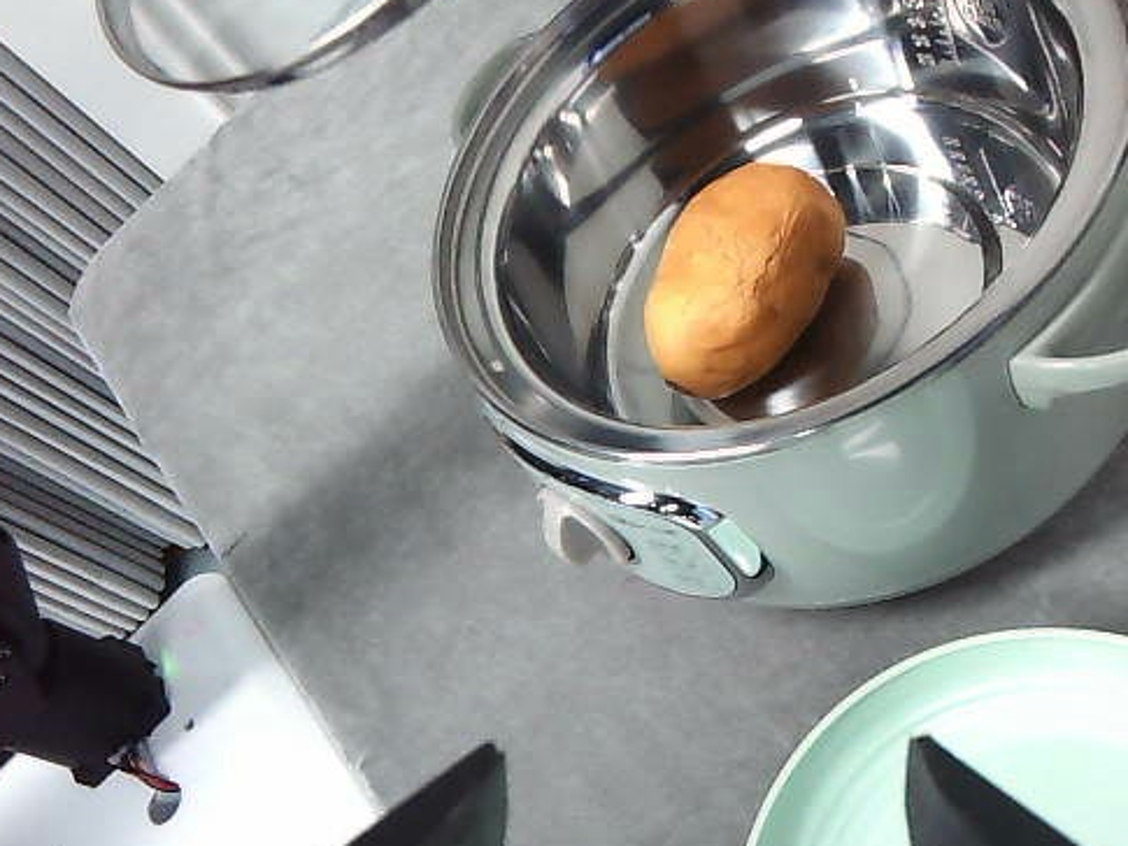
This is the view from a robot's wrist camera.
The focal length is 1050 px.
The physical width of the potato at (752, 254) comes out to six centimetres.
In this image, the depth of the potato at (752, 254) is roughly thirty-six centimetres.
Along its longest axis, the potato at (752, 254) measures nine centimetres.
